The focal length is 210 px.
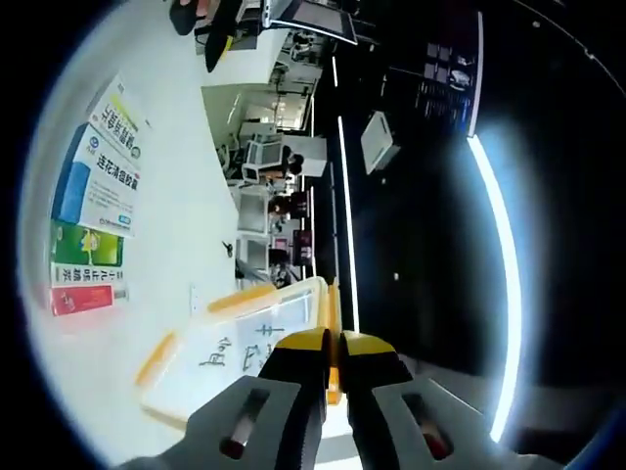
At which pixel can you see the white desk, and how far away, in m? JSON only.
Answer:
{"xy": [181, 211], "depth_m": 0.401}

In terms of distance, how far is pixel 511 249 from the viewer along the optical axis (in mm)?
1212

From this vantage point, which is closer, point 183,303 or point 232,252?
point 183,303

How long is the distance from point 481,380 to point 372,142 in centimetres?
391.3

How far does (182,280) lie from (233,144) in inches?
140.19

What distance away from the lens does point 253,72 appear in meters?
1.298

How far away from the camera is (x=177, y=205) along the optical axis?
0.378 metres

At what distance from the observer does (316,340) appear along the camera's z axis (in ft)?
0.311

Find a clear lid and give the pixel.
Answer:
(240,342)

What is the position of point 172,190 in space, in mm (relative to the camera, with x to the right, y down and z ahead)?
(-348, -109, 344)

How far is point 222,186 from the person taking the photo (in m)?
0.758

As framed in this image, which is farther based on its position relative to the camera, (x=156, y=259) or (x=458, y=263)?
(x=458, y=263)

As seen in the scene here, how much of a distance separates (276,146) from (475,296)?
312.4 centimetres

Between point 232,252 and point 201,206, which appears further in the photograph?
point 232,252

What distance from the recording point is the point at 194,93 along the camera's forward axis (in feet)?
1.078

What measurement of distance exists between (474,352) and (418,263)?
4.659 ft

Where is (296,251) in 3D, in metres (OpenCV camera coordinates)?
(-0.612, 0.176, 3.486)

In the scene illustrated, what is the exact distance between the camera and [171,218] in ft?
1.153

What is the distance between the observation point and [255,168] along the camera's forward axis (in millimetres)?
2558
